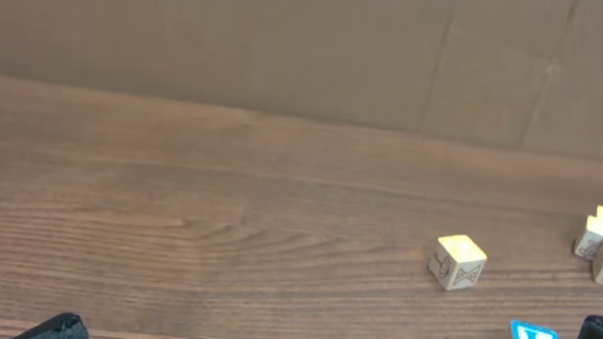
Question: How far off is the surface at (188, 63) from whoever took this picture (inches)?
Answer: 23.2 inches

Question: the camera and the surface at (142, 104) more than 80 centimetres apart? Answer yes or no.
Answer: No

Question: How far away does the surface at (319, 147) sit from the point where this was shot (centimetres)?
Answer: 55.4 centimetres

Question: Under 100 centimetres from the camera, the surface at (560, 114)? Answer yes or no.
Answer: Yes

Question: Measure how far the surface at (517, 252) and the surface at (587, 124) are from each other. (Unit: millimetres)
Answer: 293 millimetres

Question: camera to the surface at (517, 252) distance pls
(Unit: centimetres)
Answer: 42.2 centimetres

